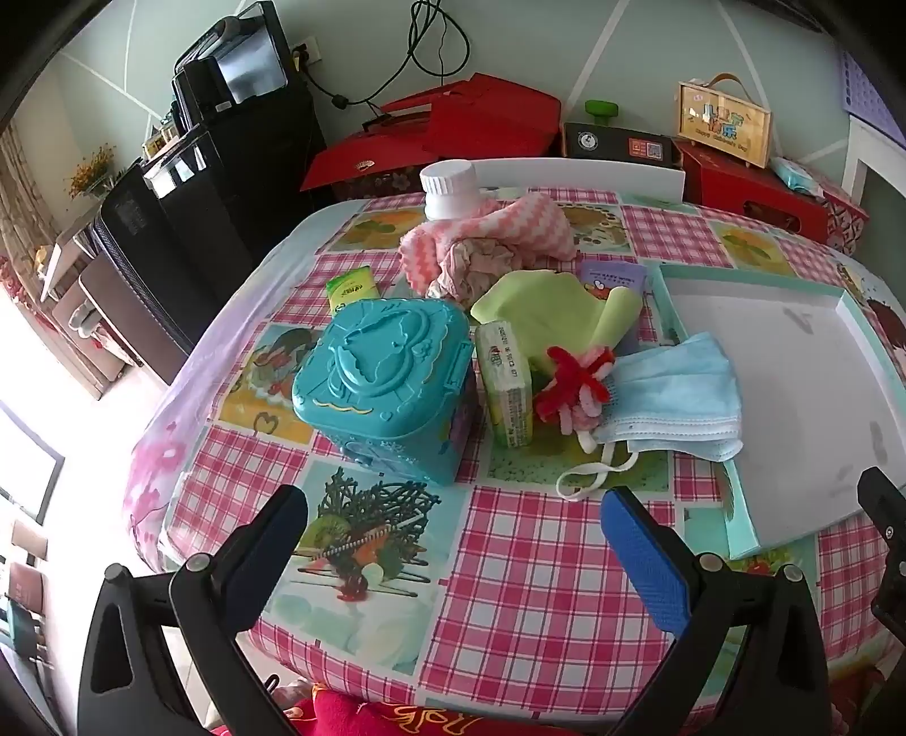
**Question:** Is the list [the green tissue pack, the blue face mask] already sorted by image x from largest to smallest, with x growing rightward?
**Answer:** no

**Question:** To drag the blue face mask away from the centre of the photo, which way should it be pulled, right or left?
**Answer:** right

**Question:** Would a line sliding down from the top of the photo reach the white bottle at (450, 187) before the green tissue pack?
**Answer:** yes

